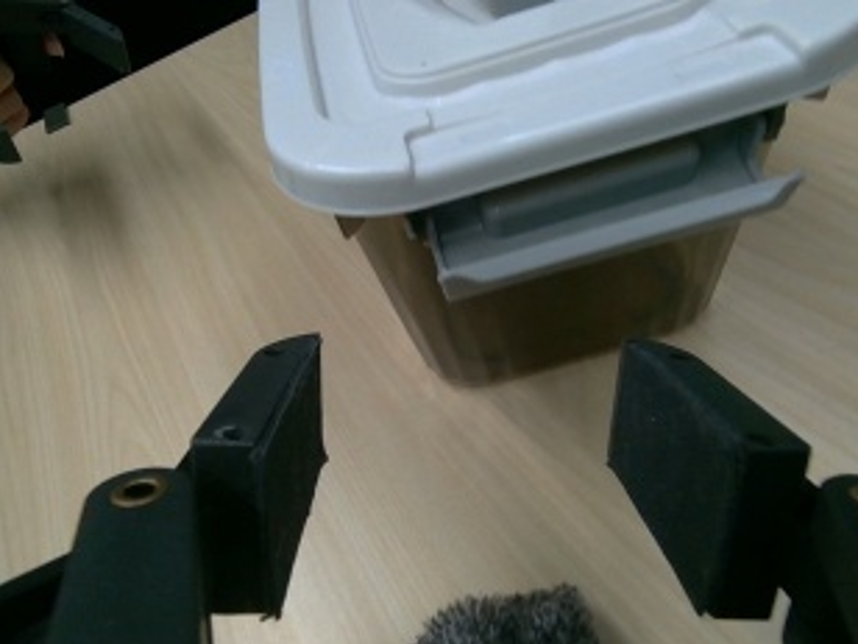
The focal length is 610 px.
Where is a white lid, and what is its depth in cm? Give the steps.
Location: (441, 98)
Endpoints: (263, 107), (770, 107)
Apparent span = 770 - 263 = 507 px
True span ≈ 13.2 cm
Depth = focal length * true span / apparent span = 610 * 13.2 / 507 = 15.9 cm
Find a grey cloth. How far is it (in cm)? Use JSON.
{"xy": [505, 631], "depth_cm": 17.2}
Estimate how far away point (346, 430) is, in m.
0.263
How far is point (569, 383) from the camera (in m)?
0.252
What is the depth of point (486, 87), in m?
0.162
